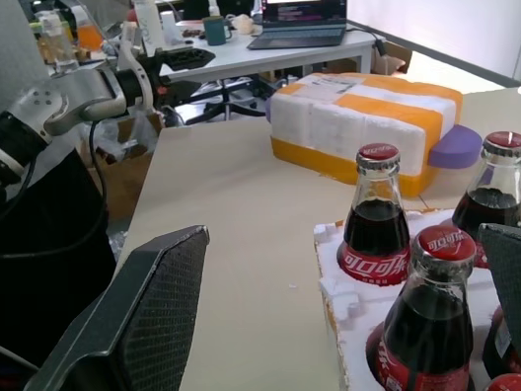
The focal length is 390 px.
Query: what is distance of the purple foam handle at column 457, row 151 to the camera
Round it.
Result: 52 cm, roughly.
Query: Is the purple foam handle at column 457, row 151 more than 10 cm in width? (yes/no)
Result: No
